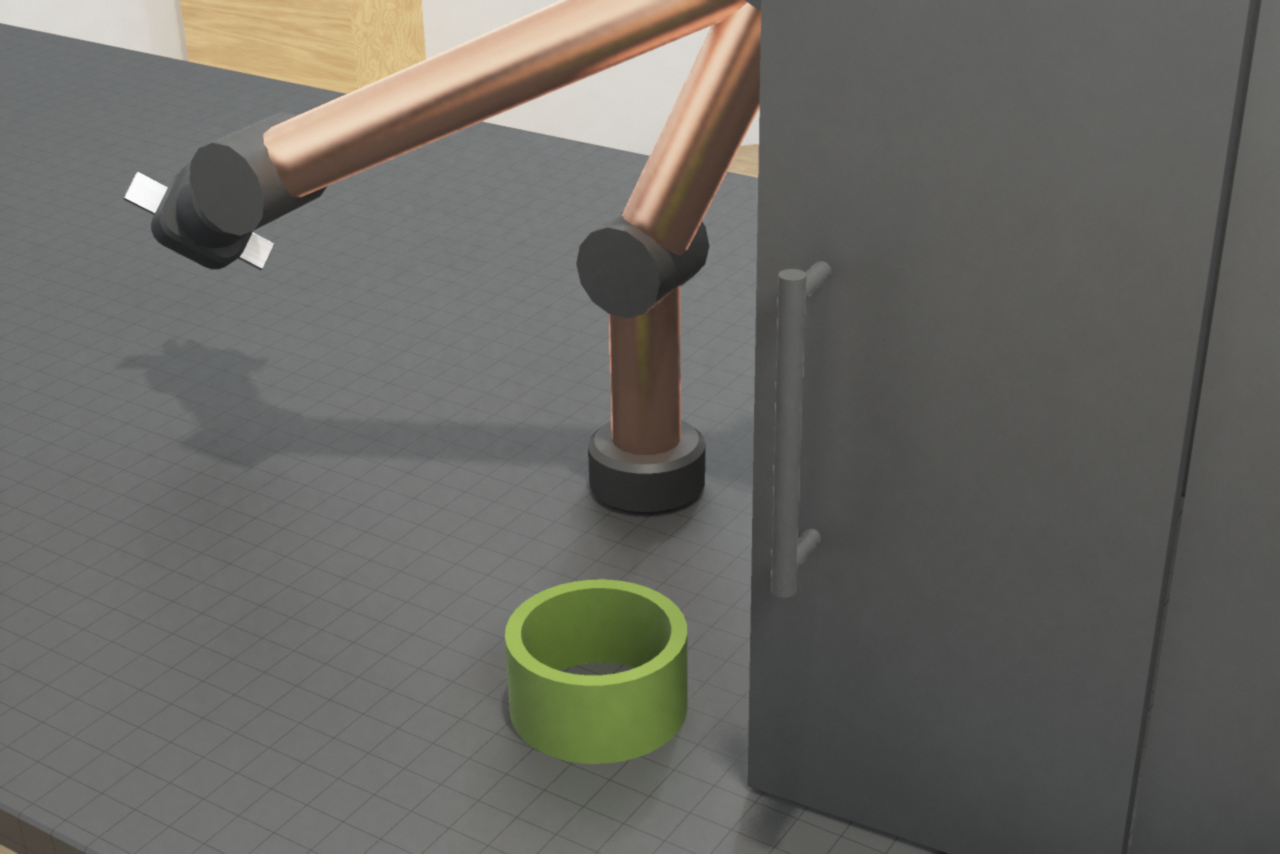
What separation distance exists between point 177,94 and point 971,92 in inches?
52.51

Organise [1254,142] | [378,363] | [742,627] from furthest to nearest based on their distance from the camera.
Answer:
[378,363] → [742,627] → [1254,142]

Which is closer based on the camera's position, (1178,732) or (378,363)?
(1178,732)

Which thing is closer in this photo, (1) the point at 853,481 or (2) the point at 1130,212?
(2) the point at 1130,212

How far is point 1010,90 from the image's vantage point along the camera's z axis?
638 millimetres

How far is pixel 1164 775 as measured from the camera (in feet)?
2.445

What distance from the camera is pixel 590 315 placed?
133.2 centimetres

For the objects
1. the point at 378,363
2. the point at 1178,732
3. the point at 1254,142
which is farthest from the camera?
the point at 378,363

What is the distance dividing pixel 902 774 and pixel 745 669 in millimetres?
154

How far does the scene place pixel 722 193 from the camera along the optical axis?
5.082 feet

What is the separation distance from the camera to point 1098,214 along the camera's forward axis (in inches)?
25.28

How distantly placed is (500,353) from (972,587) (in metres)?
0.602

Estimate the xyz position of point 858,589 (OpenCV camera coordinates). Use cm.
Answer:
(9.5, 7.1, 76.9)

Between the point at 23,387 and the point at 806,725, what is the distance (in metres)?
0.684

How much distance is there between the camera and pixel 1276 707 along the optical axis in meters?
0.712

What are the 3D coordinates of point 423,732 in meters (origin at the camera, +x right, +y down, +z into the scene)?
(-0.110, 0.155, 0.898)

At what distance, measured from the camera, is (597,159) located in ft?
5.346

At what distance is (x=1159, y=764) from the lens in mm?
743

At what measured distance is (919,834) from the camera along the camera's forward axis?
32.02 inches

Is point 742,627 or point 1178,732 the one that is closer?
point 1178,732

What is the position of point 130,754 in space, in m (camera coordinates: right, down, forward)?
(-0.255, 0.164, 0.886)

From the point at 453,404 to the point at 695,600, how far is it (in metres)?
0.288

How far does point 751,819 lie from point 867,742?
0.241 feet
